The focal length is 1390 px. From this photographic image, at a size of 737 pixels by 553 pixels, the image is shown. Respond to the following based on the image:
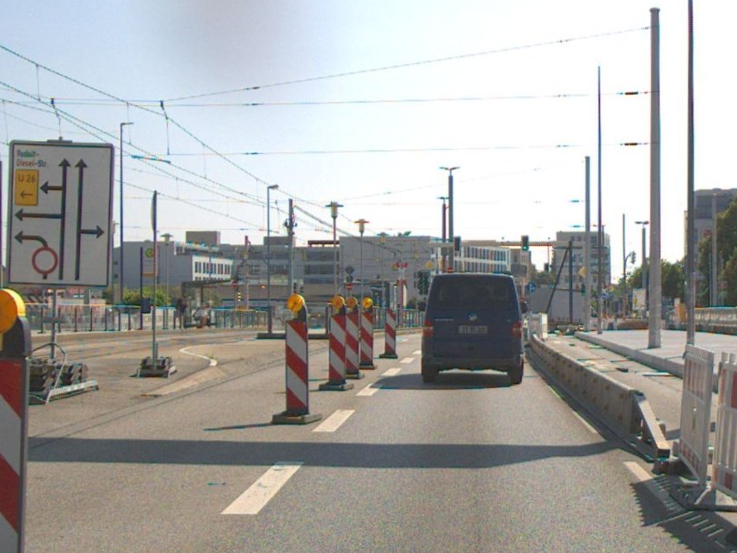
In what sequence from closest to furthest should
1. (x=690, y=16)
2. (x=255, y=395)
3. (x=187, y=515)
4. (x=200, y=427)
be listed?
1. (x=187, y=515)
2. (x=200, y=427)
3. (x=255, y=395)
4. (x=690, y=16)

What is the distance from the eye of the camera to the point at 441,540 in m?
8.56

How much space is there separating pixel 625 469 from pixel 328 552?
471cm

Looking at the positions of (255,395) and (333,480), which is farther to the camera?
(255,395)

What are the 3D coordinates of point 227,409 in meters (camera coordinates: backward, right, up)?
(-18.36, -1.83, -1.66)

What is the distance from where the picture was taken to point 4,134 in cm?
2037

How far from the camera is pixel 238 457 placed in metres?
13.0

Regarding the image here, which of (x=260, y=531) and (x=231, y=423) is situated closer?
(x=260, y=531)

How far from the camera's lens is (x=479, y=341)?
2433 cm

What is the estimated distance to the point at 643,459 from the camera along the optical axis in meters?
13.0

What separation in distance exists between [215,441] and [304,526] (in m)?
5.43

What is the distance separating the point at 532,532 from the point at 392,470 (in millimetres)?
3349

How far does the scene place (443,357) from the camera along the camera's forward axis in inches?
955

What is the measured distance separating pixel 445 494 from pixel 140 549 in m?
3.01

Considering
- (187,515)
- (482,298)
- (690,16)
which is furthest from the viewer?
(690,16)

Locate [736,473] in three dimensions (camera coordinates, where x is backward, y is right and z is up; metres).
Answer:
(-9.73, 2.62, -1.34)

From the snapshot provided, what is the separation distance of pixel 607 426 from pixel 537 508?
6.41 metres

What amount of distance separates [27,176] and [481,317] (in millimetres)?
8106

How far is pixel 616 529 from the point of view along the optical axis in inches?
354

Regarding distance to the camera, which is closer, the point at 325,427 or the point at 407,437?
the point at 407,437

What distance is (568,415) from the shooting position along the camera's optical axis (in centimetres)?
1769

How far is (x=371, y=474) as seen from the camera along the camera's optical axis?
11816mm

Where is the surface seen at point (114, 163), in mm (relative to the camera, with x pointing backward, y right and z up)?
(-20523, -3654, 1554)
